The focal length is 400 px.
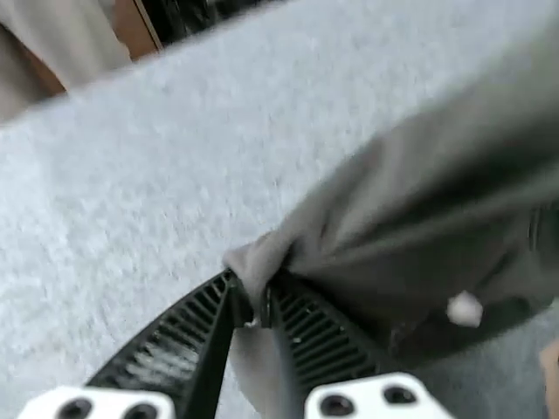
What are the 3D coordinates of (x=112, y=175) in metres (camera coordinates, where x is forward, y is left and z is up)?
(0.421, 0.166, 0.032)

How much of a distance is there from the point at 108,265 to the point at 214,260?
0.339 ft

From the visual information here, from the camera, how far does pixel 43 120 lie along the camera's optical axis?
0.485 m

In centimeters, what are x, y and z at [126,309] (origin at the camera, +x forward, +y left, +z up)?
(34.8, 12.5, -9.1)

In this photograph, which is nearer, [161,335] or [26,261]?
[161,335]

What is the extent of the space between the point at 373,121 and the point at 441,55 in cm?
10.2

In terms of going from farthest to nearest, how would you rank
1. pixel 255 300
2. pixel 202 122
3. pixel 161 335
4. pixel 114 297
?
pixel 202 122 > pixel 114 297 > pixel 255 300 > pixel 161 335

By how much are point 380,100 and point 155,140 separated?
23.6 cm

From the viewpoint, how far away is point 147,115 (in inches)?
17.66

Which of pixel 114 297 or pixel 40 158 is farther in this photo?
pixel 40 158

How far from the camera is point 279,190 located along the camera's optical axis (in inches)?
14.51

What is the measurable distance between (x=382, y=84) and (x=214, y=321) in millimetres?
355

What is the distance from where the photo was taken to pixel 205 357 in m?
0.088

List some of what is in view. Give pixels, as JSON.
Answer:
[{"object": "cloth", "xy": [418, 210]}]

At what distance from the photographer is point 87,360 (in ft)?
1.098

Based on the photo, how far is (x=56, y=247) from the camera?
396mm

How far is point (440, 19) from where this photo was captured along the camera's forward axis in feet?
1.378

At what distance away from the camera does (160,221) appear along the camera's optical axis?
15.05 inches
